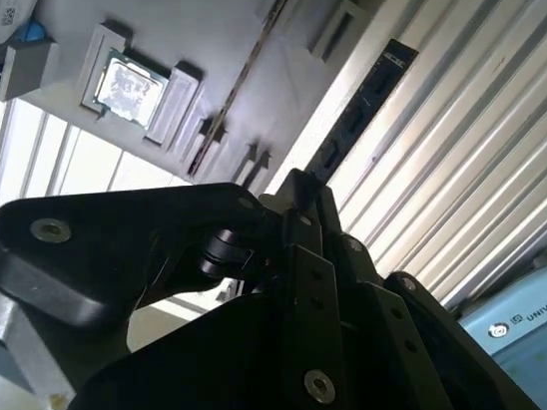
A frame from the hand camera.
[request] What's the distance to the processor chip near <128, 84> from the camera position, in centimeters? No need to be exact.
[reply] 24
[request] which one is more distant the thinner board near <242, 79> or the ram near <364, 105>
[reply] thinner board
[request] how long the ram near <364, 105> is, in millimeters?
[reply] 55
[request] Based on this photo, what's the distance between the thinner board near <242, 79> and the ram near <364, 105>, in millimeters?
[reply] 136
